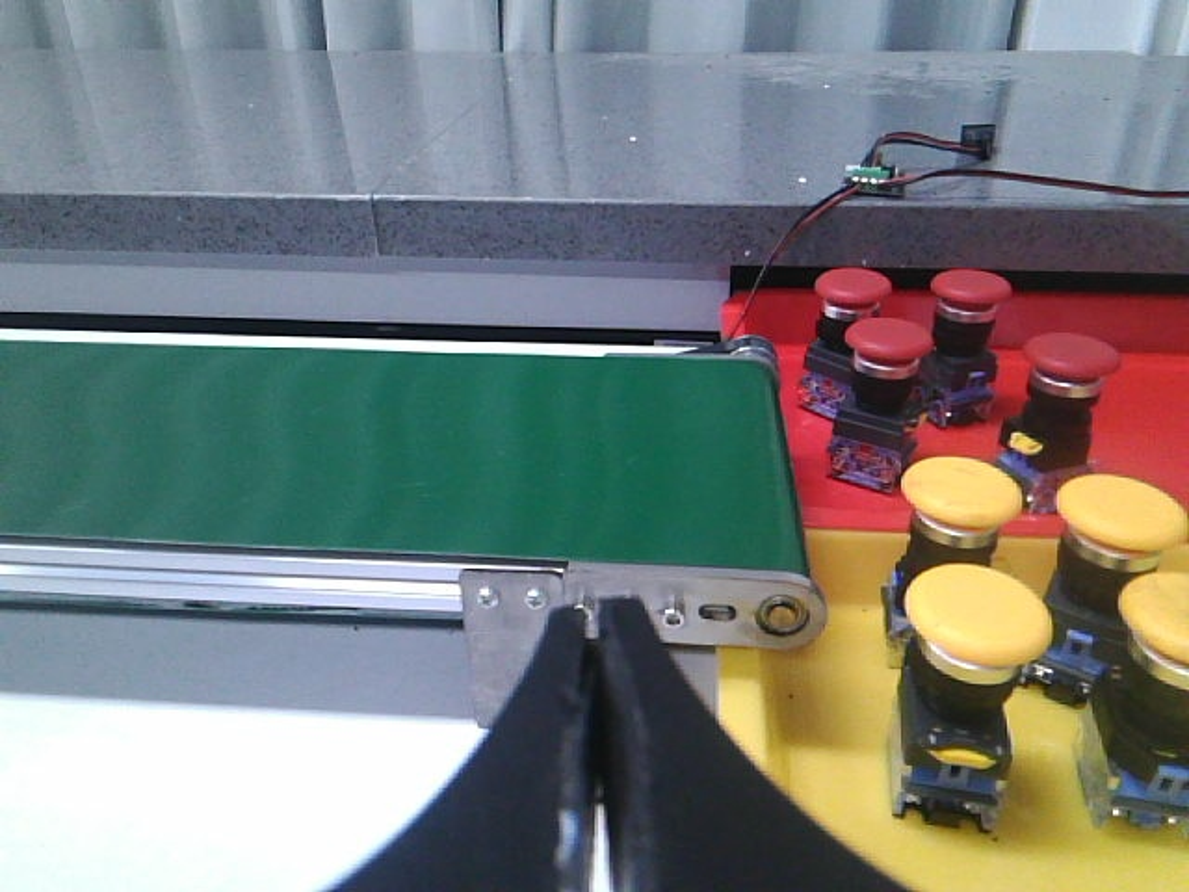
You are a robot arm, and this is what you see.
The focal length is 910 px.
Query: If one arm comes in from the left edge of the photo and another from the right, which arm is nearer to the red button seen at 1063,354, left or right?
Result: right
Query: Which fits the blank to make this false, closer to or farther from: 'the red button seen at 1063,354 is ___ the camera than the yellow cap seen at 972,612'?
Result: closer to
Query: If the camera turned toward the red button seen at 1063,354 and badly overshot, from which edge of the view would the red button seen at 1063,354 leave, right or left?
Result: left
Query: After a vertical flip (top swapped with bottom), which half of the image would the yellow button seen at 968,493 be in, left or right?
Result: right
